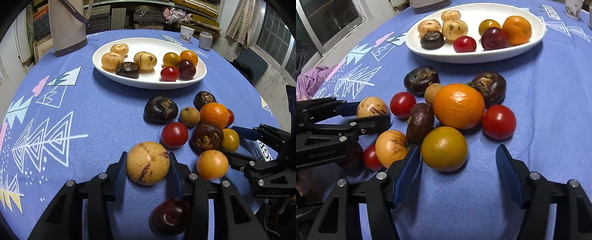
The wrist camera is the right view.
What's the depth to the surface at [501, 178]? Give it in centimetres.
10.7
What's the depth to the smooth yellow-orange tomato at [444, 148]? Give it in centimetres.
10.3
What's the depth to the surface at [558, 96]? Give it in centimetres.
12.8
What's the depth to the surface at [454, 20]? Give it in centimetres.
20.1
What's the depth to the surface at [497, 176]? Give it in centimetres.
10.9
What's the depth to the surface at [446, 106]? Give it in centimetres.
11.7
